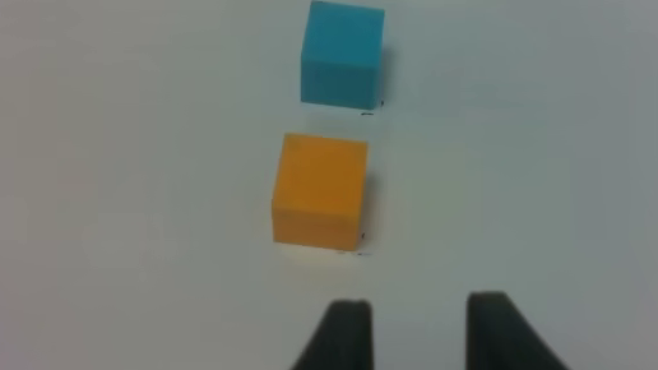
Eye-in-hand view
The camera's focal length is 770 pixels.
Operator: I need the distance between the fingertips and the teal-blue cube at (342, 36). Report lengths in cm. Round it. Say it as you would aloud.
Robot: twenty-nine centimetres
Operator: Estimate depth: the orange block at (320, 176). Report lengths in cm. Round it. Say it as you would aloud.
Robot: thirty-five centimetres
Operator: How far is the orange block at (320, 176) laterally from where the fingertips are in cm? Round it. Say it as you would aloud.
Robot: left three centimetres
